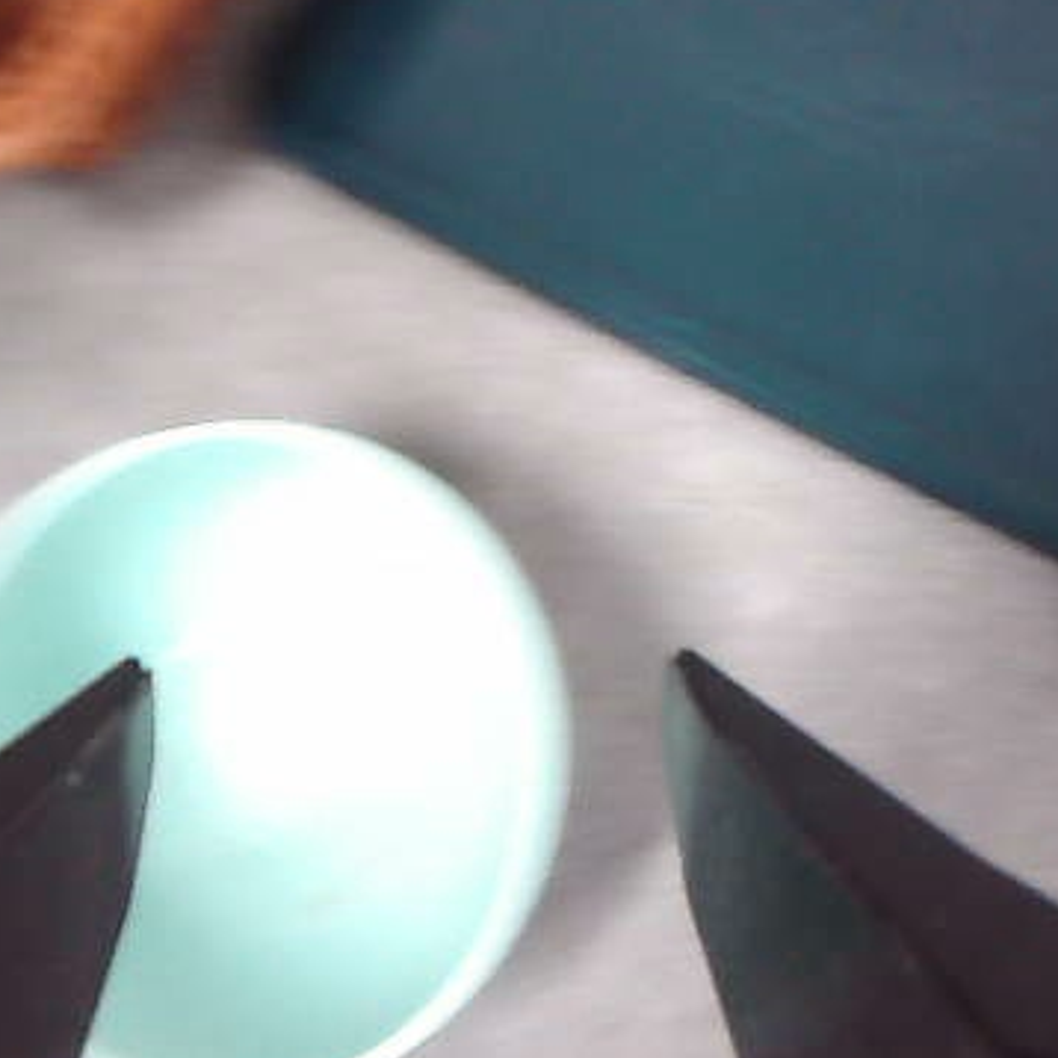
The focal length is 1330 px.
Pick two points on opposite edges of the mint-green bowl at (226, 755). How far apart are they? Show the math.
Physical size ≈ 12.1 cm
Opposite edges: (47, 483), (442, 1025)
Size in the image = sqrt((442 - 47)^2 + (1025 - 483)^2) = 671 px
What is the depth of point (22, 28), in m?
0.359
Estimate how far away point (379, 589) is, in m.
0.296
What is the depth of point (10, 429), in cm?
32.8
